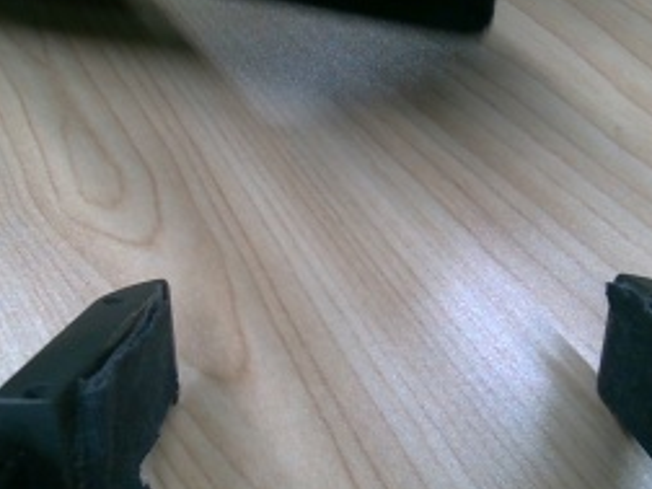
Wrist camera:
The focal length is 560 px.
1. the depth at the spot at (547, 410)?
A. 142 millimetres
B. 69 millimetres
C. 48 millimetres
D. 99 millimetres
D. 99 millimetres
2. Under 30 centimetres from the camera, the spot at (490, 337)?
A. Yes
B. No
A. Yes
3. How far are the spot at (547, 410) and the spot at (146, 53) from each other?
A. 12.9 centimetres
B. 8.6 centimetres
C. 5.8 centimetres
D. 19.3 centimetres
A. 12.9 centimetres
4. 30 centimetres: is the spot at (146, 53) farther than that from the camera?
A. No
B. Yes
A. No
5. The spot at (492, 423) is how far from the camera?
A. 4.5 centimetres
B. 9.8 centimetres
B. 9.8 centimetres
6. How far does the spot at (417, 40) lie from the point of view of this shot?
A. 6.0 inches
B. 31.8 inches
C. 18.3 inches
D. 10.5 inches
A. 6.0 inches
